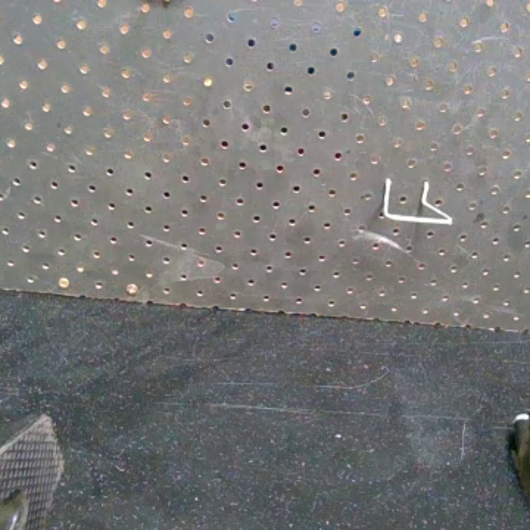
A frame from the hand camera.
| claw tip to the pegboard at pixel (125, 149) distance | 27 cm |
